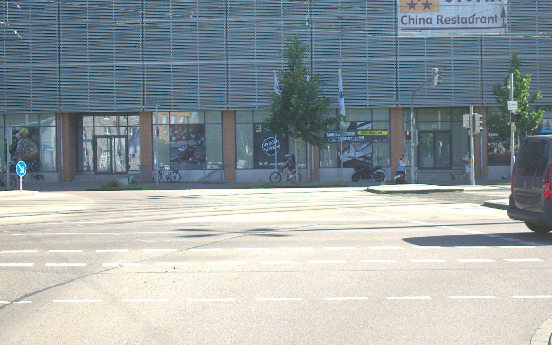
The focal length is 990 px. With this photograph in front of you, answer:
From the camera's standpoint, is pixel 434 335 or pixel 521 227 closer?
pixel 434 335

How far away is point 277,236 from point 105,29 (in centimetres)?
4794

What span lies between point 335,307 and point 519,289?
2614mm

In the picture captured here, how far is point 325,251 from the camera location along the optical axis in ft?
48.5

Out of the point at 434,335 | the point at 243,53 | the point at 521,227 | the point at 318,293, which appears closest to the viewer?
the point at 434,335

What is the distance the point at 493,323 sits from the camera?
9088 mm

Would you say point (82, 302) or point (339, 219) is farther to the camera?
point (339, 219)

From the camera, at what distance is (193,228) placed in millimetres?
18919

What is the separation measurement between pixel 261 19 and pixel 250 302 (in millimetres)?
53437

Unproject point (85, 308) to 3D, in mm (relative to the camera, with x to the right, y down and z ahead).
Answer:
(-1846, 1354, 9623)

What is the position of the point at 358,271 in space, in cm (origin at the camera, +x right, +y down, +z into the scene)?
(108, 130, 1261)

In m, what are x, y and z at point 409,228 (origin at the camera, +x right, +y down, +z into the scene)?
(2.61, 1.14, 18.93)

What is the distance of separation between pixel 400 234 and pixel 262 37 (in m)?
46.1

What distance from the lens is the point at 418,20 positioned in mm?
62004

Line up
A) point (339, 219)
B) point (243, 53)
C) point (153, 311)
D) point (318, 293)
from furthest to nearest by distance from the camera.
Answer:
point (243, 53) > point (339, 219) > point (318, 293) > point (153, 311)

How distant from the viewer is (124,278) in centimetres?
1180

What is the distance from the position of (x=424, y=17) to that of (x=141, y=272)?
52.0 m

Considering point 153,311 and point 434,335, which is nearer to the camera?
point 434,335

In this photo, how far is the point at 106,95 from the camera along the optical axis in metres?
62.9

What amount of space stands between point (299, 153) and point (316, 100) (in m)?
8.94

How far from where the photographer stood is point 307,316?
938cm

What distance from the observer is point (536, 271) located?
41.3 feet

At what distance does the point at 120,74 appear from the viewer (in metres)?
62.9
